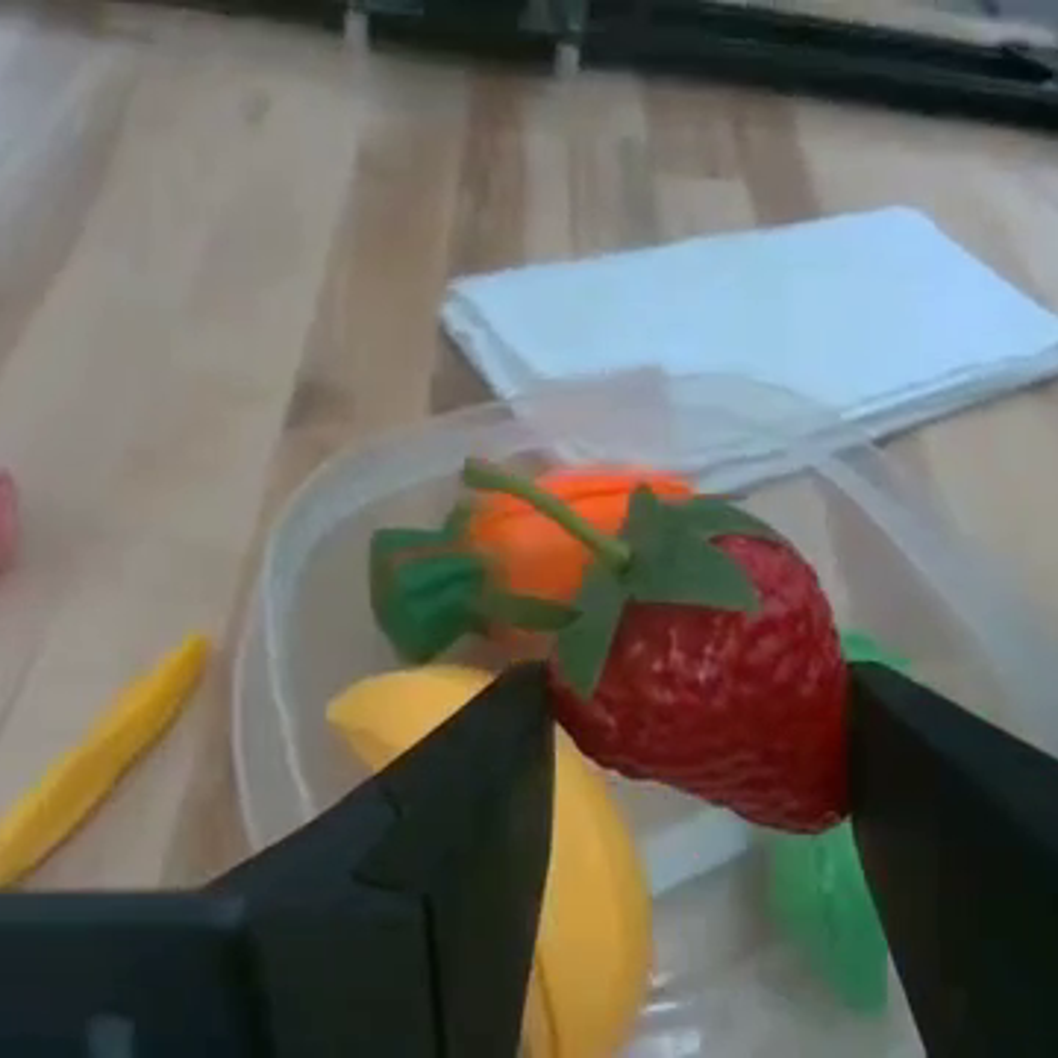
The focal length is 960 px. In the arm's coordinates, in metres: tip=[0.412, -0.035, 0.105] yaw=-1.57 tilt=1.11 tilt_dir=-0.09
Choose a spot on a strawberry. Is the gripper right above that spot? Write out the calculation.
Strawberry: pixel (700, 671)
Going straight down, the gripper lands at: (698, 702)
Offset right in the picture ≈ -0.004 m
Offset up in the picture ≈ -0.005 m (measured in the arm's xy plane; from this camera angle, the point appears above the landing spot)
Picture right, in the arm's axes = (cos(yaw), sin(yaw)) = (cos(-1.57), sin(-1.57)) = (0.001, -1.000)
Picture up, in the arm's axes = (-sin(yaw), cos(yaw)) = (1.000, 0.001)
Move = offset right · picture right + offset up · picture up = -0.004 · (0.001, -1.000) + (-0.005) · (1.000, 0.001) = (-0.005, 0.004) m
Goal = tip + move = (0.412, -0.035) + (-0.005, 0.004) = (0.407, -0.031) m
Length of the move = √((-0.005)² + 0.004²) = 0.006 m
Lined up (within 0.02 m)? 0.006 < 0.02, so yes
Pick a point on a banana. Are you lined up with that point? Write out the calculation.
Banana: pixel (392, 706)
Going straight down, the gripper lands at: (698, 702)
Offset right in the picture ≈ -0.041 m
Offset up in the picture ≈ 0.049 m
Picture right, in the arm's axes = (cos(yaw), sin(yaw)) = (cos(-1.57), sin(-1.57)) = (0.001, -1.000)
Picture up, in the arm's axes = (-sin(yaw), cos(yaw)) = (1.000, 0.001)
Move = offset right · picture right + offset up · picture up = -0.041 · (0.001, -1.000) + 0.049 · (1.000, 0.001) = (0.049, 0.041) m
Goal = tip + move = (0.412, -0.035) + (0.049, 0.041) = (0.461, 0.006) m
Length of the move = √(0.049² + 0.041²) = 0.064 m
Lined up (within 0.02 m)? 0.064 ≥ 0.02, so no
